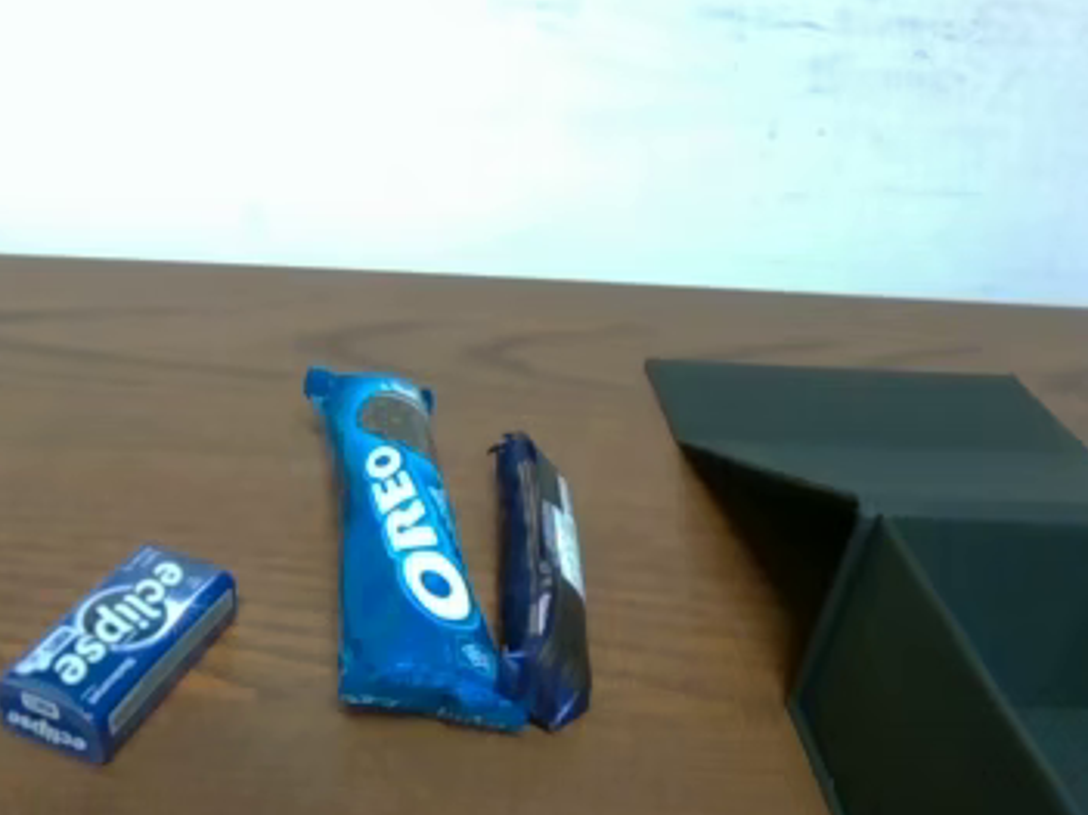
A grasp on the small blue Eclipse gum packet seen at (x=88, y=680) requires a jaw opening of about 1.6 in.
